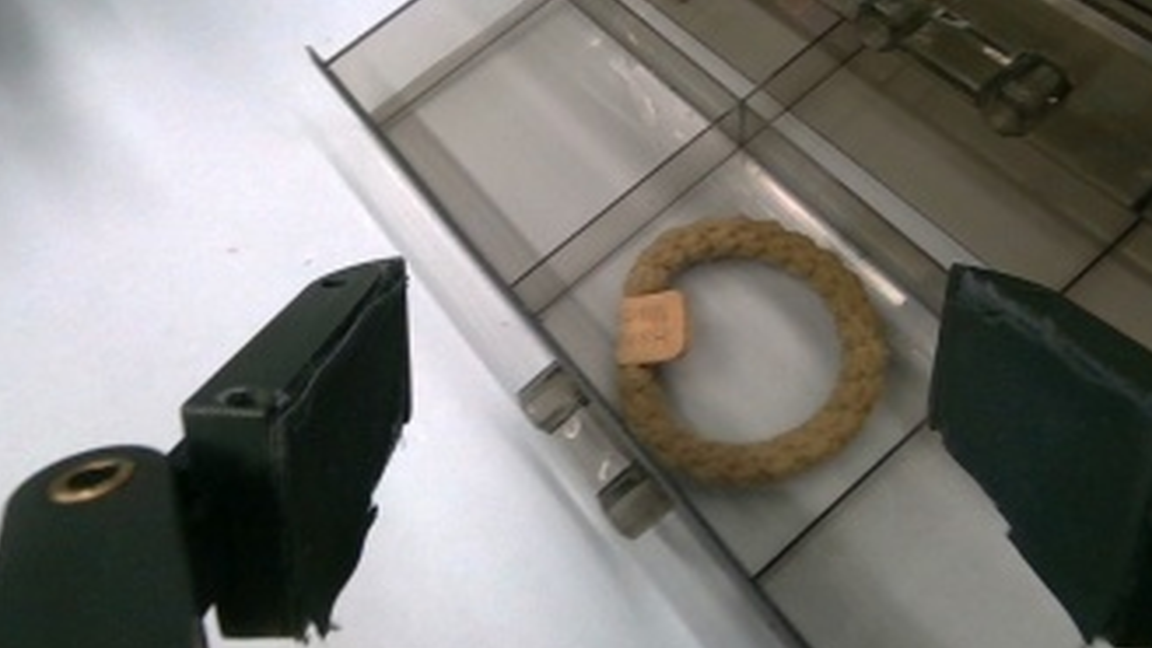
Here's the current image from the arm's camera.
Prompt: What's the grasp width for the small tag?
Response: 0.013m

